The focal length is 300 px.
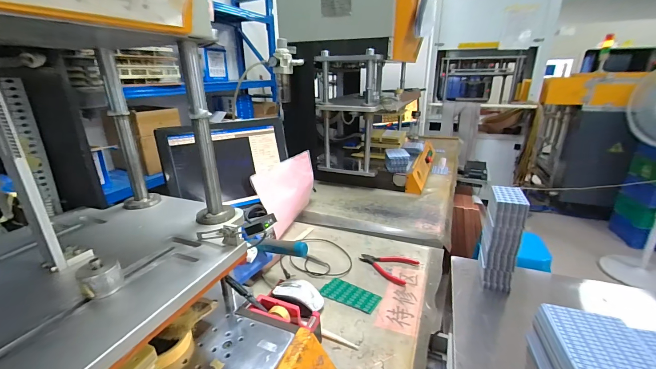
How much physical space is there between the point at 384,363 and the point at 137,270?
0.406 meters

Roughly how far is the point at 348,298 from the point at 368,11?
0.929 meters

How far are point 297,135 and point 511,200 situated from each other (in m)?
0.853

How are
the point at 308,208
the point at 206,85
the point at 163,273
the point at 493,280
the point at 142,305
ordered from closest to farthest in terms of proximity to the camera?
the point at 142,305
the point at 163,273
the point at 493,280
the point at 308,208
the point at 206,85

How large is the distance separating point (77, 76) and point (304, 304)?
0.601 meters

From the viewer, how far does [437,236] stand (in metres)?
0.897

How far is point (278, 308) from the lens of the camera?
52.5cm

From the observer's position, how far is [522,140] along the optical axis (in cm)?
228.7

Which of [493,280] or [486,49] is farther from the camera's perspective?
[486,49]

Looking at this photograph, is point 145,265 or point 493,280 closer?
point 145,265

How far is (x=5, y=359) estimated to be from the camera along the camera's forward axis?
10.26 inches

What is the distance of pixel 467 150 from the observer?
2.260 m

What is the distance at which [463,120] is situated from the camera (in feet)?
7.464

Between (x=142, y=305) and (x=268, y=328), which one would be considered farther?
(x=268, y=328)

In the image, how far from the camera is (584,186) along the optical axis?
2.215m

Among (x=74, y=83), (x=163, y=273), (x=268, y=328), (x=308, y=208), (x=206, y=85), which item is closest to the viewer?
(x=163, y=273)

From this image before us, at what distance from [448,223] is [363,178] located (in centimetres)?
39.5

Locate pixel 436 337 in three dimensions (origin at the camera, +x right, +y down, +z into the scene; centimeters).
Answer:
(27.3, 38.6, 74.8)

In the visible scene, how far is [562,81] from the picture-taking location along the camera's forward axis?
215.4 centimetres

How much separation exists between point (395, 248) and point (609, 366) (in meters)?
0.459

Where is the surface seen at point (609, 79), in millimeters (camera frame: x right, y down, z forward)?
(1652, -615, 1724)

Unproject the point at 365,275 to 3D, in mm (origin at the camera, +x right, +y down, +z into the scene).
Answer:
(93, 222, 725)

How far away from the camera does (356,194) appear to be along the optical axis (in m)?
1.212
